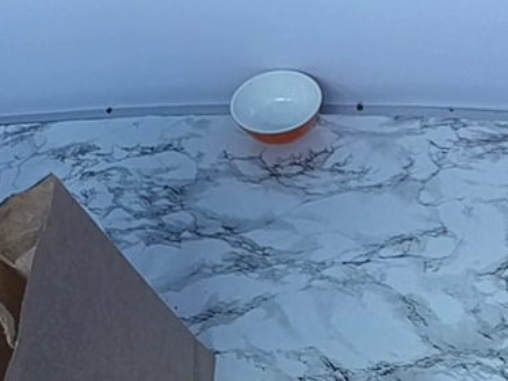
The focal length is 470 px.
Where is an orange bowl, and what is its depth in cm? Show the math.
Position in the image: (275, 106)
Endpoints: (230, 107), (319, 107)
Apparent size = 319 − 230 = 89 px
Actual size ≈ 11.4 cm
Distance = focal length × actual size / apparent size = 470 × 11.4 / 89 = 60.2 cm
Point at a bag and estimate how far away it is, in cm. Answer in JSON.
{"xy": [110, 376], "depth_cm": 24.1}
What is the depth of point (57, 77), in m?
0.739
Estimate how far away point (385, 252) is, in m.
0.491
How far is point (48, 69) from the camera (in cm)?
72.7
